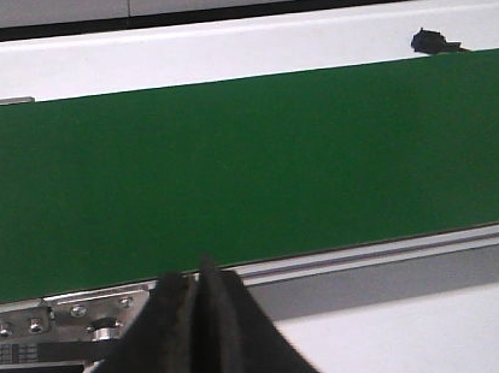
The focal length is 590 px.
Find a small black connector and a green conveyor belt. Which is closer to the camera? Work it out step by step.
Small black connector: at (429, 41), depth ≈ 54.9 cm
Green conveyor belt: at (33, 200), depth ≈ 33.8 cm
Depths: 33.8 < 54.9
Closer: green conveyor belt
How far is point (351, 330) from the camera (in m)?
0.363
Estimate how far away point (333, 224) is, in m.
0.331
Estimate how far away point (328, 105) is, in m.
0.398
